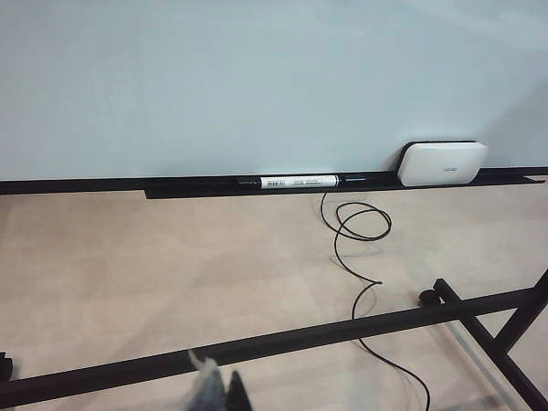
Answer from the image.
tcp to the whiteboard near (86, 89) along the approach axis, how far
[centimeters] ~34.8 cm.
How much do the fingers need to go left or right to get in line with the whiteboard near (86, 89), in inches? Left: 6.5 in.
